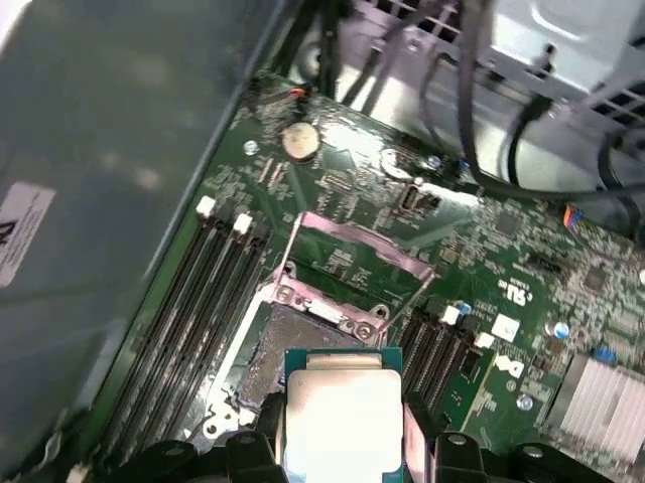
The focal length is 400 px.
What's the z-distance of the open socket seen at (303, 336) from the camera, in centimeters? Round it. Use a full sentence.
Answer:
Measured from the camera, the open socket seen at (303, 336) is 21cm away.
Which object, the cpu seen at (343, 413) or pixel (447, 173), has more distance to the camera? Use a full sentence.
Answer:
Of the cpu seen at (343, 413) and pixel (447, 173), the one with the larger depth is pixel (447, 173).
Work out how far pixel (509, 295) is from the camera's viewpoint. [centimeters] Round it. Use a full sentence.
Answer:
The camera sees pixel (509, 295) at a depth of 22cm.
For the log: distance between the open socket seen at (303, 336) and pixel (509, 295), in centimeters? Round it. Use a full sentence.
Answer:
Measured in 3D, the distance from the open socket seen at (303, 336) to pixel (509, 295) is 11cm.
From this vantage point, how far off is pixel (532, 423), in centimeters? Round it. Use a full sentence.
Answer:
From the lens, pixel (532, 423) is about 22cm away.
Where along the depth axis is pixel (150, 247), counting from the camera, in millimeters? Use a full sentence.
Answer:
In camera coordinates, pixel (150, 247) has a depth of 197mm.
